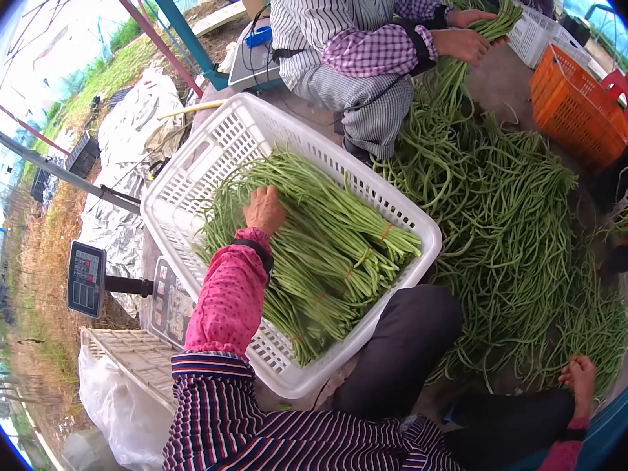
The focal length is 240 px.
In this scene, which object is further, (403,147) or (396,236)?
(403,147)

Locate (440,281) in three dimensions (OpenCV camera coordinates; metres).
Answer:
(0.360, 0.134, 0.615)

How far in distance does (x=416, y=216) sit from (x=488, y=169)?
0.439 m

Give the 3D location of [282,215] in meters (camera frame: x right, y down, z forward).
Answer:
(-0.066, -0.040, 0.496)

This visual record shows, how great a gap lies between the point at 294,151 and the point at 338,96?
190 mm

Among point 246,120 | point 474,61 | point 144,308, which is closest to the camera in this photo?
point 474,61

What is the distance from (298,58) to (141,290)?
0.951 metres

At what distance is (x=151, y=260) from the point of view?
872 mm

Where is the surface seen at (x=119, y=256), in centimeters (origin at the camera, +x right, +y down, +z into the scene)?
(-148.9, 16.8, 140.5)

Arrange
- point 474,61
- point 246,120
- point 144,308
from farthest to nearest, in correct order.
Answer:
point 144,308 > point 246,120 > point 474,61

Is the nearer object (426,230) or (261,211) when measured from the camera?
(426,230)

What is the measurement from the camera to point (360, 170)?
1.446 ft

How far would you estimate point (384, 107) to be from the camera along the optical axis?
1.359 feet

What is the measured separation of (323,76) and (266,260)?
45.3 cm

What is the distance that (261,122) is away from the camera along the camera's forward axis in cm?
61.6

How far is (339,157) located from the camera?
463 mm

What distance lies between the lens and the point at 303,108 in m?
0.881

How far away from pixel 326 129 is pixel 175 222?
1.969 ft

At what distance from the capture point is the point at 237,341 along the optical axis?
0.280m

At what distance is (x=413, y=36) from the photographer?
12.37 inches

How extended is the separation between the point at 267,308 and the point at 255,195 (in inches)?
10.24

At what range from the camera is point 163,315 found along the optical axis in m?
0.719

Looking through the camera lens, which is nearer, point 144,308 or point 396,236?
point 396,236
